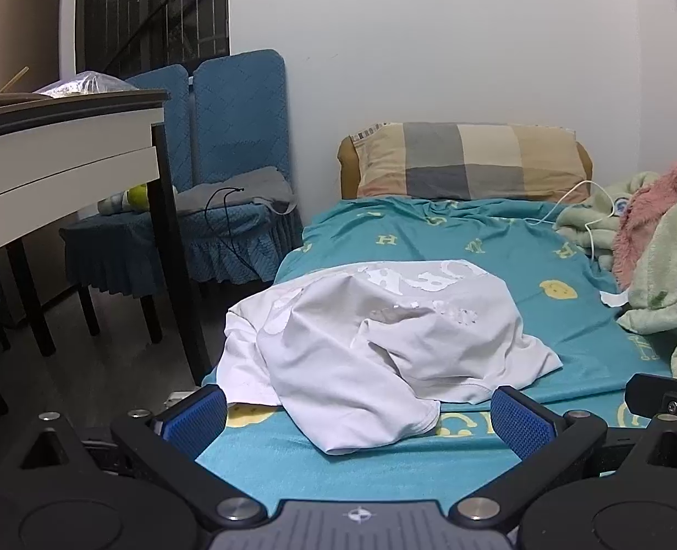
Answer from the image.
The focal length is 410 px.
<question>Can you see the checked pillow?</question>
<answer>yes</answer>
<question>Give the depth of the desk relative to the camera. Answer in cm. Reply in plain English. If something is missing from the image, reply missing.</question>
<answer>The depth is 48.3 cm.</answer>
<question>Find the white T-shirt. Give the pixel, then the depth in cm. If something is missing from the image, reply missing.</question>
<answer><384, 337>, 40.1 cm</answer>
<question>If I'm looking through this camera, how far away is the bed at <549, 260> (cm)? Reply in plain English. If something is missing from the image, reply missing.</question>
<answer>The depth is 72.0 cm.</answer>
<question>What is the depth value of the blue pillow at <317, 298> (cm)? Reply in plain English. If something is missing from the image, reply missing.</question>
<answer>missing</answer>
